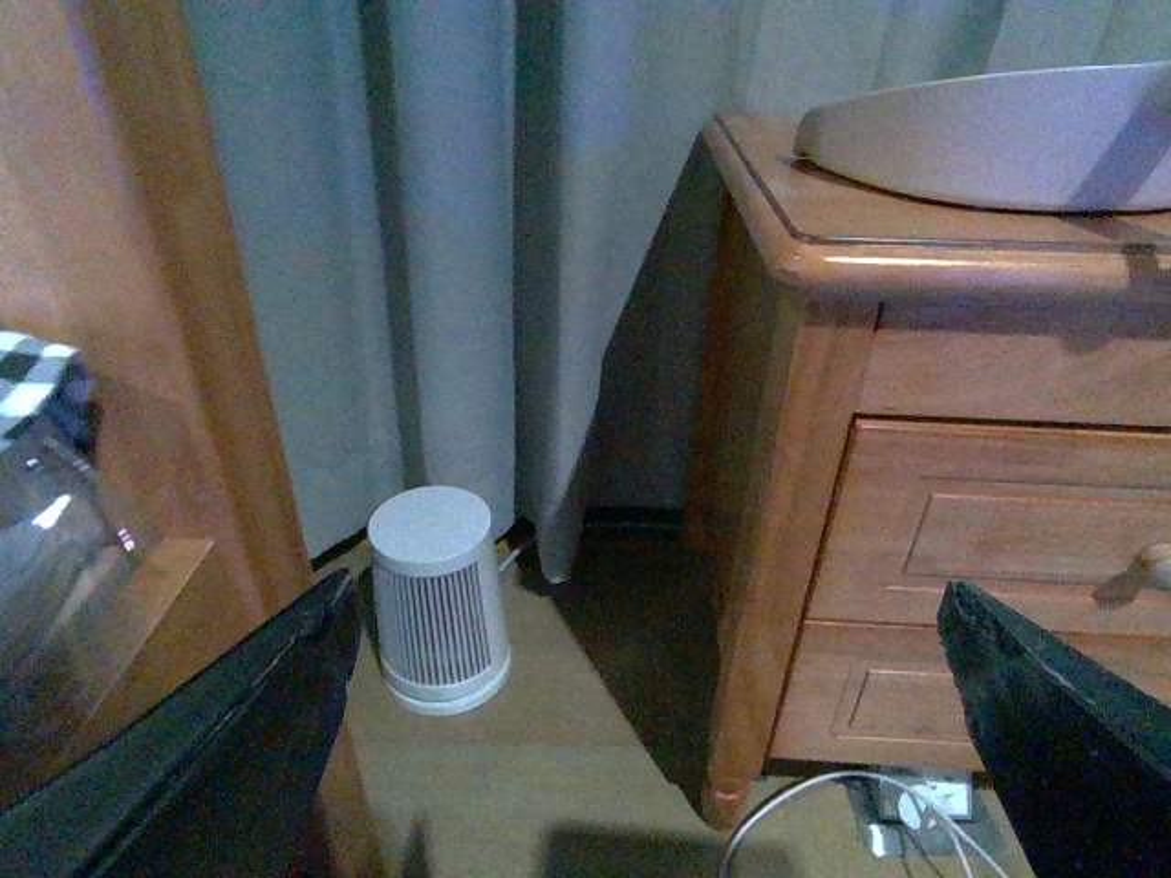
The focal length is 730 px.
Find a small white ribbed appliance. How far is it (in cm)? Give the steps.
Location: (441, 599)
Edge pixels: (421, 486), (452, 713)
Size in the image = √((452 - 421)² + (713 - 486)²) = 229 px
Physical size ≈ 23.0 cm
Distance = focal length × physical size / size in the image = 730 × 23.0 / 229 = 73.3 cm
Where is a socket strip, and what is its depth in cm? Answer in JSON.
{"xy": [908, 805], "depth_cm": 59.7}
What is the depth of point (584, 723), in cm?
71.6
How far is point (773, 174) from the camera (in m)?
0.437
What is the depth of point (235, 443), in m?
0.330
